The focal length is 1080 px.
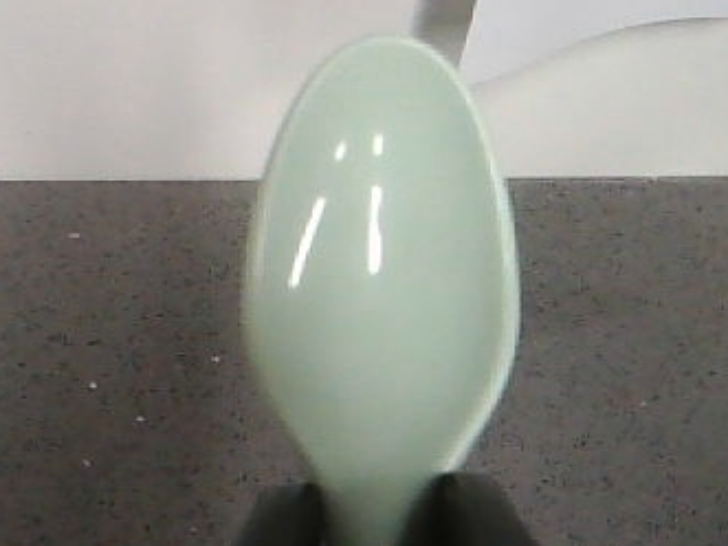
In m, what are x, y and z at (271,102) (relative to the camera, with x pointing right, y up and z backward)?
(-0.041, 0.077, -0.485)

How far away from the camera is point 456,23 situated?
46.8cm

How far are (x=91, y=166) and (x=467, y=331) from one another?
0.399 metres

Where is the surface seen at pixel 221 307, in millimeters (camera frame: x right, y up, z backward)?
(-61, -15, -468)

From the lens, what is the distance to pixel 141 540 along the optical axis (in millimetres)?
395

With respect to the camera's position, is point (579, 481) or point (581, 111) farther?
point (581, 111)

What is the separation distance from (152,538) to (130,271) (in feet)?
0.411

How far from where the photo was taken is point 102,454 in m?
0.414

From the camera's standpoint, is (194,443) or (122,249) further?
(122,249)

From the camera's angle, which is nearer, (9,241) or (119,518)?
(119,518)

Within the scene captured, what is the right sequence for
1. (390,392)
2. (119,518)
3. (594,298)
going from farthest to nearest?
1. (594,298)
2. (119,518)
3. (390,392)

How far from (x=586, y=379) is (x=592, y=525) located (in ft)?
0.231

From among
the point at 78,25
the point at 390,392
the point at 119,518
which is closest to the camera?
the point at 390,392

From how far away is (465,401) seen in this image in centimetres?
12.3

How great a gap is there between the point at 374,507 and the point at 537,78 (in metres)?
0.409

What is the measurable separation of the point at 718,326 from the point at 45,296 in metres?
0.304

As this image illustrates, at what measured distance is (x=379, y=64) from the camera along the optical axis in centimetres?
13.4

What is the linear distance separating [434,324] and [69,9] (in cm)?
35.0

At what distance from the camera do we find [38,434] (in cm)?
41.6

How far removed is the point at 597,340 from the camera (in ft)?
1.604

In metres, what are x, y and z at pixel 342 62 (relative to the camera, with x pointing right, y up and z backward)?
(-0.003, 0.026, -0.135)

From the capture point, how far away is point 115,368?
44.0cm

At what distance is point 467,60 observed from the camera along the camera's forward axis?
39.9cm
